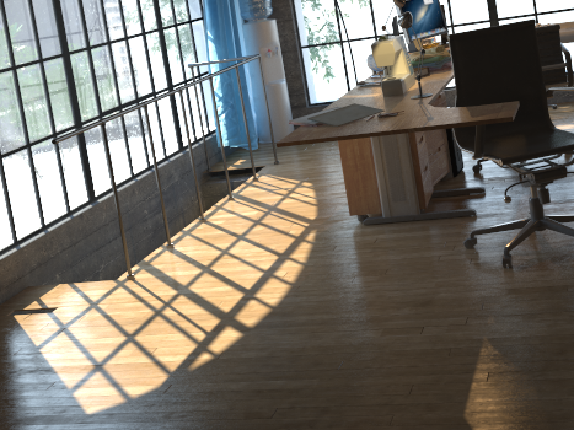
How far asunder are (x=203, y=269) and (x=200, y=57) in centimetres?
2259

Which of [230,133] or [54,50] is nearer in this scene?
[230,133]

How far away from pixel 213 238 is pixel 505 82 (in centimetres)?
196

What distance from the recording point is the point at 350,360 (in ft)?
13.3

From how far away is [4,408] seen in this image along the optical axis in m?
4.14

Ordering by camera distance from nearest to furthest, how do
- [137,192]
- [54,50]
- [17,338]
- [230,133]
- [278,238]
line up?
[17,338] → [278,238] → [137,192] → [230,133] → [54,50]

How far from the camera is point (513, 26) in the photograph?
5072 millimetres

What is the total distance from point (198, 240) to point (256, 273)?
3.07 ft

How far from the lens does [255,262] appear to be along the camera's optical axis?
18.3 ft

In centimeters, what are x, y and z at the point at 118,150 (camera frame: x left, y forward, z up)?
(326, 2093, 125)

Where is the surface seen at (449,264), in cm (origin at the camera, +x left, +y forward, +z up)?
(-73, 501, -22)

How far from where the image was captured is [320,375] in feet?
13.0

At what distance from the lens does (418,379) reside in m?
3.80

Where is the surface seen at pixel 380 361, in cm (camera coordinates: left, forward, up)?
(-33, 400, -52)

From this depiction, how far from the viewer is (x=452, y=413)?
3.49m

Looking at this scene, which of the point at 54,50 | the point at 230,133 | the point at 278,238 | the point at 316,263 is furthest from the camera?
the point at 54,50

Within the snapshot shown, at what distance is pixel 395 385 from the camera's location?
378 centimetres

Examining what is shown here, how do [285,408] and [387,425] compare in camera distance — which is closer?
[387,425]

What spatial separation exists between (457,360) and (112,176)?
7.58 ft

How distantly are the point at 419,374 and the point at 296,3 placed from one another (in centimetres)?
2802

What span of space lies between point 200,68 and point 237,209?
2114 centimetres

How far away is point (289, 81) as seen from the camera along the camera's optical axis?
940 cm

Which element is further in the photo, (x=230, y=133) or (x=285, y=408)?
(x=230, y=133)
